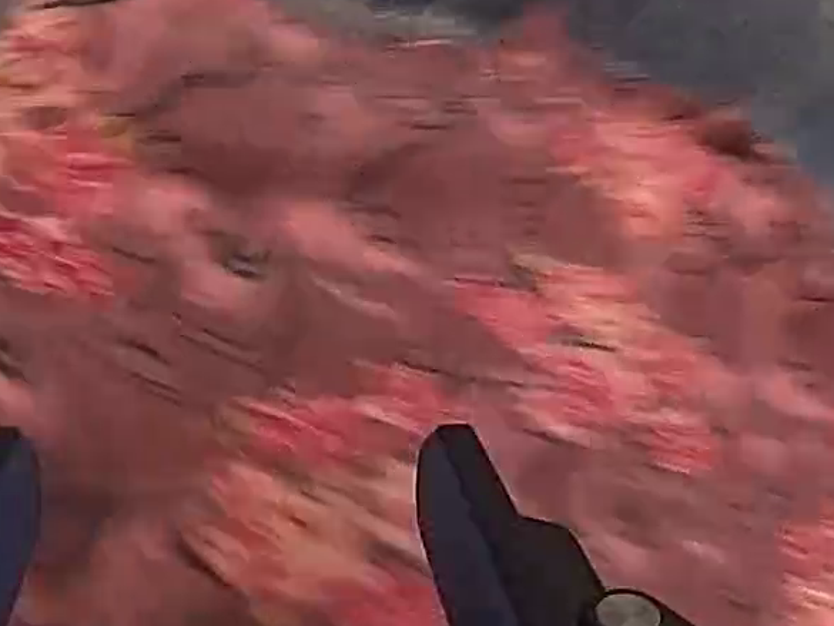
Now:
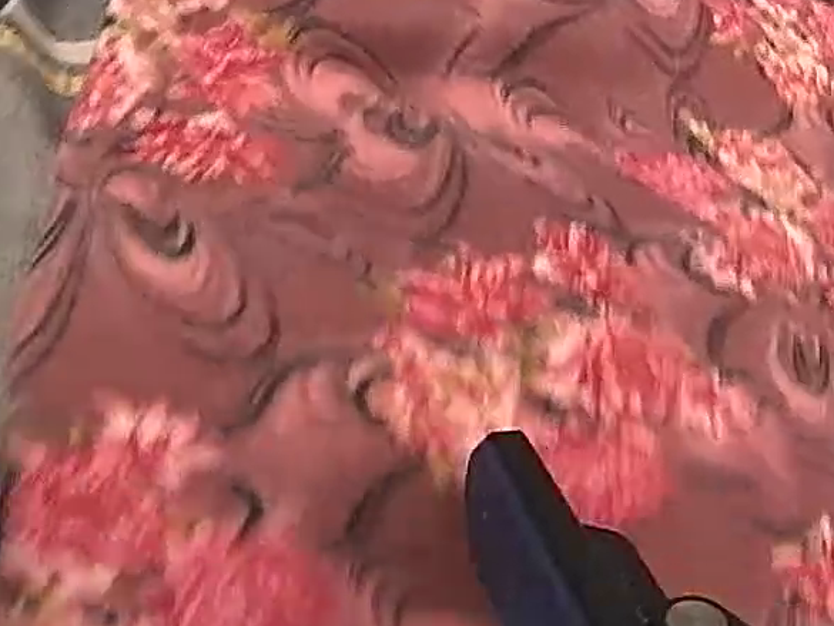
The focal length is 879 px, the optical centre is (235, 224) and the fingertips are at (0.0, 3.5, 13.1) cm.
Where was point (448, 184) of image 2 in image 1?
[286, 317]
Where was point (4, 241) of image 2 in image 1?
out of view
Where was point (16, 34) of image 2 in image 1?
out of view
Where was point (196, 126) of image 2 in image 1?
[34, 228]
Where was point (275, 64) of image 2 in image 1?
[120, 171]
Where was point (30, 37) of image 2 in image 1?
out of view
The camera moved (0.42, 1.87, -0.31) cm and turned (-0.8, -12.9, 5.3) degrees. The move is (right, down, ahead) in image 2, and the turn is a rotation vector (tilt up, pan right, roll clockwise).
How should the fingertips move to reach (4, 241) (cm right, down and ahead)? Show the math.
In image 1: out of view, so can't triangulate
Depth ≈ 15.3 cm
Right of the camera = (x - centre x) * depth / focal length = (4 - 235) * 15.3 / 879 = -4.0 cm
Down from the camera = (y - centre y) * depth / focal length = (241 - 224) * 15.3 / 879 = 0.3 cm
Offset = (right, down, depth) - fingertips = (-4.0, 0.3, 15.3) - (0.0, 3.5, 13.1) = (-4.0, -3.2, 2.2) cm
Between the fingers? no
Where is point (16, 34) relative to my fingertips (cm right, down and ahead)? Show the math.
In image 1: out of view, so can't triangulate
Depth ≈ 18.3 cm
Right of the camera ≈ -4.7 cm
Down from the camera ≈ -4.1 cm
Offset = (right, down, depth) - fingertips = (-4.7, -4.1, 18.3) - (0.0, 3.5, 13.1) = (-4.7, -7.6, 5.2) cm
Between the fingers? no
